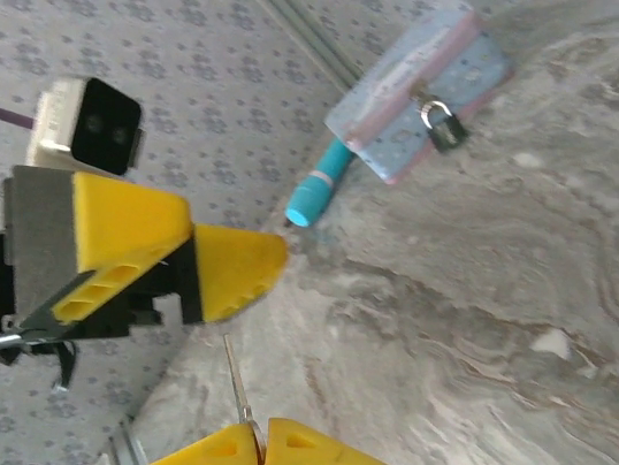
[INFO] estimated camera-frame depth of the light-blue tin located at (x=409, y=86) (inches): 18
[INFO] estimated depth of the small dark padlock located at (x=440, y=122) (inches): 18
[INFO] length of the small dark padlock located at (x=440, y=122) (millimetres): 57
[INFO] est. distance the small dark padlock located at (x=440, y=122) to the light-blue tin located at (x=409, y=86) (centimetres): 5
